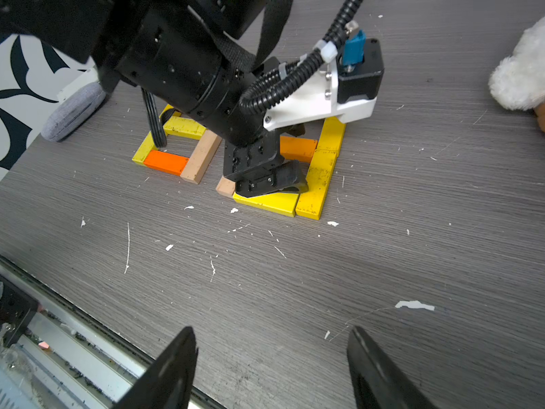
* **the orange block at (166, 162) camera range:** 0.376 m
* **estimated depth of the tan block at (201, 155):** 0.358 m
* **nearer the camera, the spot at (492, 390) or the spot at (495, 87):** The spot at (492, 390)
